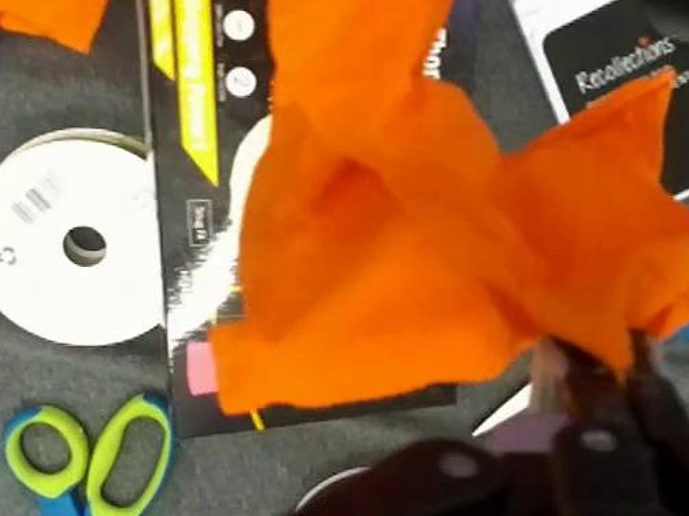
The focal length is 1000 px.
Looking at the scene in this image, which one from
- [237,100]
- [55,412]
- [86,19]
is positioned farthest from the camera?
[55,412]

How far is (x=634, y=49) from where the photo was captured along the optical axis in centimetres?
45.4

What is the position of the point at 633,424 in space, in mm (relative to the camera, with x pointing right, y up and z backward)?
(39, -22, -131)

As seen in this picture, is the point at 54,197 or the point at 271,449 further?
the point at 271,449

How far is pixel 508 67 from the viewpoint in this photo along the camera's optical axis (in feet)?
1.52

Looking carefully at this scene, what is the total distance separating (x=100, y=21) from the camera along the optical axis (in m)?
0.45

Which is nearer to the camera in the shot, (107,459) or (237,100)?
(237,100)

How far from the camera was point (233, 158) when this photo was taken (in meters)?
0.40

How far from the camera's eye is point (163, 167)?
1.292 ft

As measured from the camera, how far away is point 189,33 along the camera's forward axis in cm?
37.8

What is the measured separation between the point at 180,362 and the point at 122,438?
0.13m

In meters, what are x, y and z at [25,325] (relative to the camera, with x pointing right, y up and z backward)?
(-0.149, -0.032, -0.486)

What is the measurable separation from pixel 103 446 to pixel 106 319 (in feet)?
0.27

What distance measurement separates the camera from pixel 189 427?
1.420 ft

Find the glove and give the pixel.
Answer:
(371,248)

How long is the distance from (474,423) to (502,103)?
174 mm

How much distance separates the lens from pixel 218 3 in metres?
0.38
